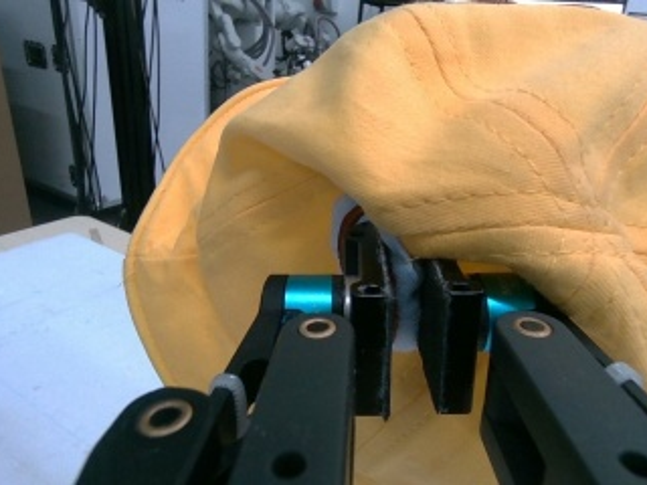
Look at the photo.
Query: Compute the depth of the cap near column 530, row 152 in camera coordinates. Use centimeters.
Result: 8.5 centimeters
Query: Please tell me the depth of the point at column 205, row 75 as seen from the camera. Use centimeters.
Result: 235.6 centimeters
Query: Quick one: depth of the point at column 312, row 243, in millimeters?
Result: 134 millimeters
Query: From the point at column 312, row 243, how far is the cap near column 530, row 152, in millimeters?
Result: 69 millimeters
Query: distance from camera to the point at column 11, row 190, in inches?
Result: 68.0 inches
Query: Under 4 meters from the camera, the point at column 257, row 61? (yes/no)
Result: yes
